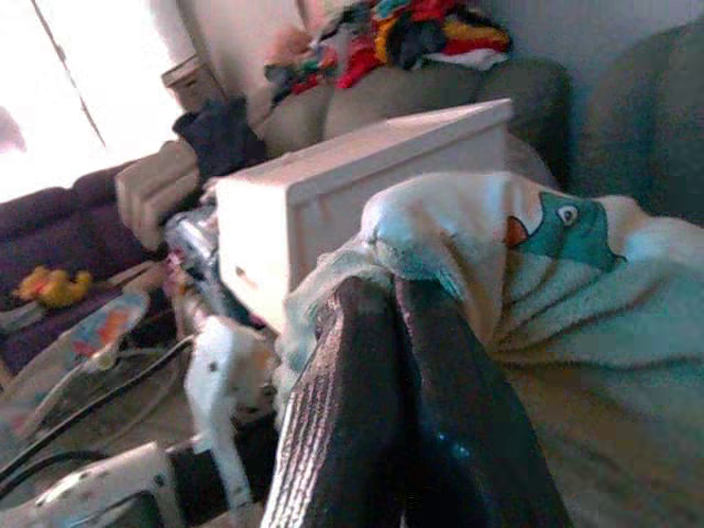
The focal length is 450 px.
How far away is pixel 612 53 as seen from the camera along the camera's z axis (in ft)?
2.733

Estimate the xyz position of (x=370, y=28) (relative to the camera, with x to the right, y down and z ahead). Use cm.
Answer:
(4.4, -61.1, 116.2)

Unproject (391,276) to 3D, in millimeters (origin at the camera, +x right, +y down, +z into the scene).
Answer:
(8, 3, 90)

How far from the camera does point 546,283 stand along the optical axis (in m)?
0.102

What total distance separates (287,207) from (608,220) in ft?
1.426

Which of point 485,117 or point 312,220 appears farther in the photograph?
point 485,117

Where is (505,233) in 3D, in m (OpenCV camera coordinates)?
(0.033, -0.006, 0.098)

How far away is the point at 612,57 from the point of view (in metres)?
0.832

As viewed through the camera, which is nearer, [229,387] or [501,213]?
[501,213]

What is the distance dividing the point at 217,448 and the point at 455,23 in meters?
1.059

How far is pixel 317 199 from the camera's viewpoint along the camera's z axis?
0.528 metres

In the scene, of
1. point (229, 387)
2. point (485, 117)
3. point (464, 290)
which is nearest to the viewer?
point (464, 290)

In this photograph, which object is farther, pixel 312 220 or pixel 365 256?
pixel 312 220

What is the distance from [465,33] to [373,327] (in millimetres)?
1091

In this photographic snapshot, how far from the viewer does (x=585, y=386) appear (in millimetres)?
103

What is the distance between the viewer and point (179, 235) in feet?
3.892

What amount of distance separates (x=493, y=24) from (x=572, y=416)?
3.634ft

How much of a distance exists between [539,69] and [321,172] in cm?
61.3

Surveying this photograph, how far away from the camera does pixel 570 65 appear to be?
896 millimetres

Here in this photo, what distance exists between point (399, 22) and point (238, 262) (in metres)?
0.746

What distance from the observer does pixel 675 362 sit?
97 millimetres

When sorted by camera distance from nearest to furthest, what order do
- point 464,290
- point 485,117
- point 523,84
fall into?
point 464,290 < point 485,117 < point 523,84

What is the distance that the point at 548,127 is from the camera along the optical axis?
0.873 metres
